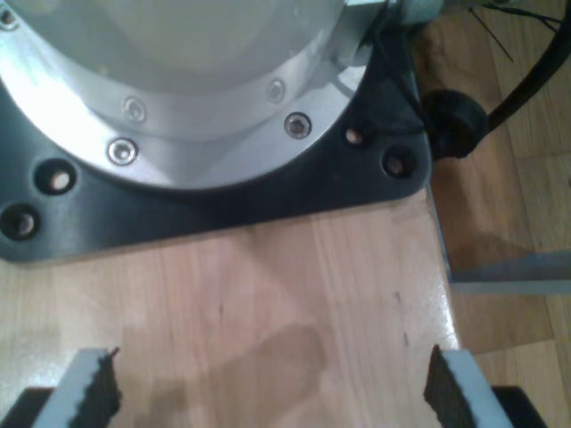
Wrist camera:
The vector from the spot at pixel (390, 157) to the black base plate at (224, 209) has a length of 6 cm.
The spot at pixel (427, 76) sits 102 cm from the camera.
From the lens, the black base plate at (224, 209) is about 16 cm away.
Depth-wise, of the spot at pixel (133, 179) and the spot at pixel (390, 157), the nearer is the spot at pixel (133, 179).
The spot at pixel (283, 209) sits 18 cm from the camera.
